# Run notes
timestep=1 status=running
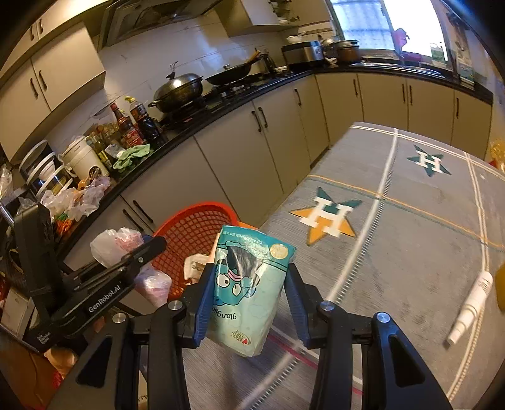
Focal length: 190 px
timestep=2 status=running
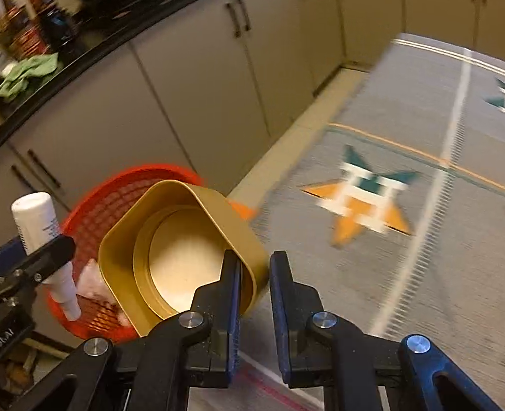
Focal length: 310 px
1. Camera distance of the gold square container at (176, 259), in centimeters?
about 13.7 cm
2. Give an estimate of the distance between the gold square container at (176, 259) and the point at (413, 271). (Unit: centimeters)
about 17.2 cm
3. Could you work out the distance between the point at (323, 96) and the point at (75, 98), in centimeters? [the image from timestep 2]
about 123.5 cm
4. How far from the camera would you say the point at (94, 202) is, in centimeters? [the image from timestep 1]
about 53.3 cm
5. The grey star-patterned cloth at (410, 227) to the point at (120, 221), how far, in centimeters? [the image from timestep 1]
about 85.3 cm
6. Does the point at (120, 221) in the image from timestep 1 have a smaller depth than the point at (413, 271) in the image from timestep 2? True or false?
false
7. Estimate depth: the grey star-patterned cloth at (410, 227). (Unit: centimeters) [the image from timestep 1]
about 19.3 cm
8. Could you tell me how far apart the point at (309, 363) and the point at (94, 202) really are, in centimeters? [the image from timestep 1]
about 75.6 cm
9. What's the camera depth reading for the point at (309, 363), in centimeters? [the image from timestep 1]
about 14.2 cm
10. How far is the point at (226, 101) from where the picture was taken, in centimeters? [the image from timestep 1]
about 85.9 cm
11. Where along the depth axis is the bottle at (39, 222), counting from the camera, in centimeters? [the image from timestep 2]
about 15.8 cm
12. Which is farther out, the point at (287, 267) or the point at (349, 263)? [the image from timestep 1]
the point at (349, 263)
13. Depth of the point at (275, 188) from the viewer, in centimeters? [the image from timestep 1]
about 124.9 cm
